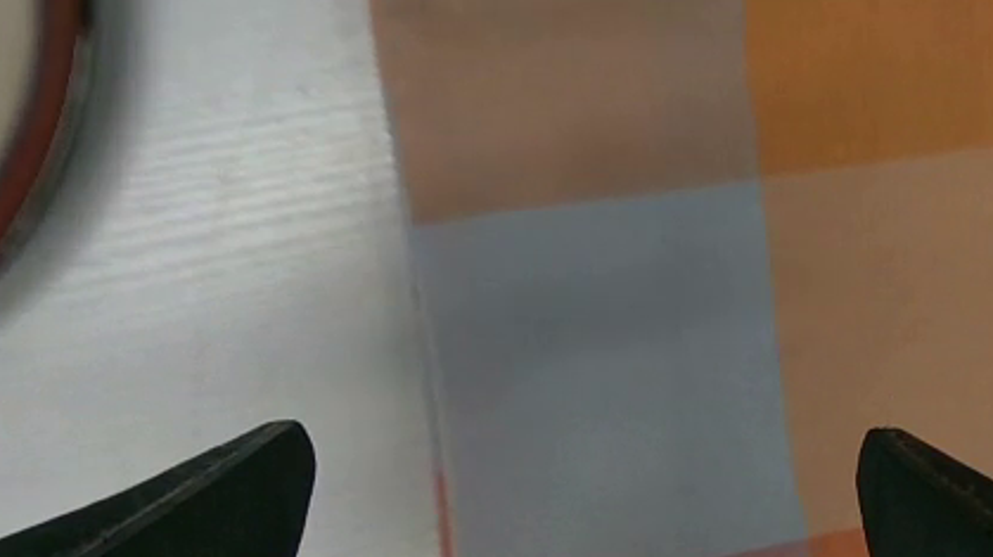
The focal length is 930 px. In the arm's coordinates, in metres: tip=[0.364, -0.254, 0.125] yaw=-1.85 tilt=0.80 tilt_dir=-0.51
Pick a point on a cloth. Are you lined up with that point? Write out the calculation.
Cloth: at (842, 98)
Spot straight below the gripper: (513, 368)
Gap right in the image ≈ 0.085 m
Gap up in the image ≈ 0.070 m
Image right, in the arm's axes = (cos(yaw), sin(yaw)) = (cos(-1.85), sin(-1.85)) = (-0.276, -0.961)
Image up, in the arm's axes = (-sin(yaw), cos(yaw)) = (0.961, -0.276)
Move = gap right · image right + gap up · image up = 0.085 · (-0.276, -0.961) + 0.070 · (0.961, -0.276) = (0.044, -0.101) m
Target = tip + move = (0.364, -0.254) + (0.044, -0.101) = (0.408, -0.355) m
Distance to move = √(0.044² + (-0.101)²) = 0.110 m
Lined up (within 0.02 m)? 0.110 ≥ 0.02, so no
